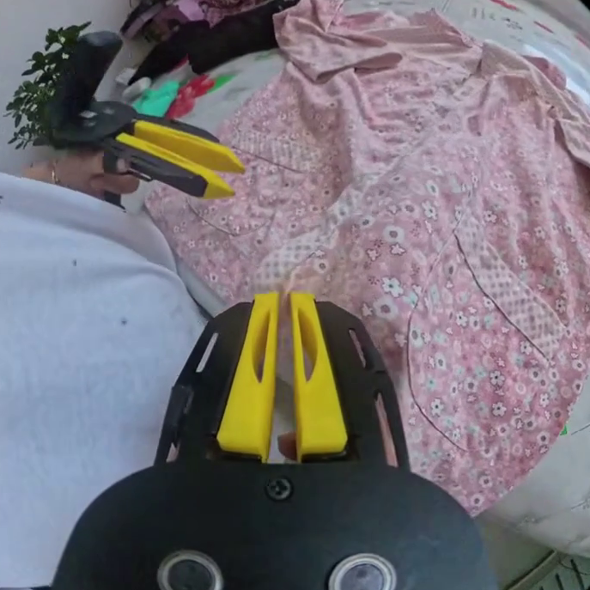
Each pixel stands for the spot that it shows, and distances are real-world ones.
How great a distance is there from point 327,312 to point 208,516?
3.32 inches

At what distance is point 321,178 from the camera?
221 mm

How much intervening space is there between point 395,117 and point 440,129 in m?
0.050

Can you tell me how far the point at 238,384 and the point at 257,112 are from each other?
364 mm

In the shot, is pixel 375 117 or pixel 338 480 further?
pixel 375 117

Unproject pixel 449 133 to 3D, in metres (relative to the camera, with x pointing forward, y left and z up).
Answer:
(0.187, -0.161, 0.161)

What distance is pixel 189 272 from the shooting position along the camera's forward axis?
258 mm

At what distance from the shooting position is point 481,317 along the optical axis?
154mm

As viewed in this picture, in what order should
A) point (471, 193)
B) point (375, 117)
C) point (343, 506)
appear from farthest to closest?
point (375, 117), point (471, 193), point (343, 506)

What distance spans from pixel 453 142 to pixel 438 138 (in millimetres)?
15

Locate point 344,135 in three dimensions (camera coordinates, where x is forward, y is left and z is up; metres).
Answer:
(0.216, -0.054, 0.162)

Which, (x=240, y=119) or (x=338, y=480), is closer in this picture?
(x=338, y=480)

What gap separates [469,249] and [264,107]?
314 millimetres

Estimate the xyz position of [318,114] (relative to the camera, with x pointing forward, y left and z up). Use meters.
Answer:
(0.241, -0.033, 0.211)

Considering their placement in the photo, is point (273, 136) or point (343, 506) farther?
point (273, 136)

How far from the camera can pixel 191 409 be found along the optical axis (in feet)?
0.207

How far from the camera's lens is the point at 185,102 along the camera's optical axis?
39.6 centimetres

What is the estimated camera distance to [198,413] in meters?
0.062

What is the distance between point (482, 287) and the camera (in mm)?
156

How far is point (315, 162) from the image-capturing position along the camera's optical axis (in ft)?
0.751

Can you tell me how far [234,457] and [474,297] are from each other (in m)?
0.187

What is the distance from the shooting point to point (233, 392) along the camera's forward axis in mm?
70

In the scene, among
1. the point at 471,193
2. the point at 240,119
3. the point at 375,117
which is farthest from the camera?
the point at 240,119
